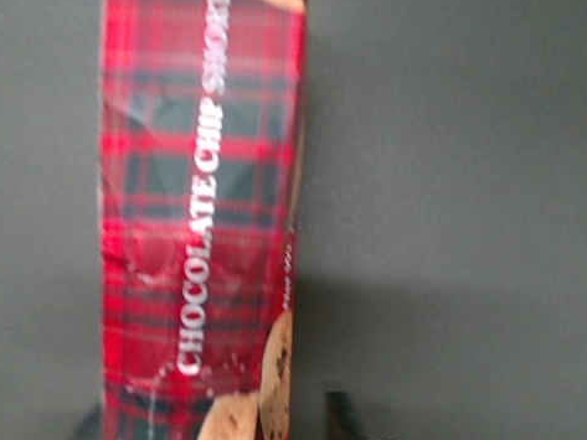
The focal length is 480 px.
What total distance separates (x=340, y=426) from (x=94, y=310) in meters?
0.082

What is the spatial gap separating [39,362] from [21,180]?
5.8 cm

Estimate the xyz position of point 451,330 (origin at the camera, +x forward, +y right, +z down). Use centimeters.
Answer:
(15.0, 4.8, 3.4)

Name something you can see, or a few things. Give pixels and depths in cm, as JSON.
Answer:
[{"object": "box", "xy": [196, 195], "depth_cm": 8.2}]

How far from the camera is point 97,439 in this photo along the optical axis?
0.401ft

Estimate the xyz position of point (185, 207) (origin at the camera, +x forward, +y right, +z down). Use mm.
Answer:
(82, -19, -2)

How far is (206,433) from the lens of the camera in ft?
0.273

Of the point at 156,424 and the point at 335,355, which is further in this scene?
the point at 335,355

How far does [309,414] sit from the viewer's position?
148mm

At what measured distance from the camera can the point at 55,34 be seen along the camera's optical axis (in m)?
0.148

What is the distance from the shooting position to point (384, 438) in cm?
14.9

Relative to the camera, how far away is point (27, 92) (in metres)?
0.147

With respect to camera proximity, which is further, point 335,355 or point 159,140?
point 335,355

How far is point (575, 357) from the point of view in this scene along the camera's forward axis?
152mm

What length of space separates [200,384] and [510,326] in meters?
0.107

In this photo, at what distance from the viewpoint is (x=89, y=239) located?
14.7 centimetres
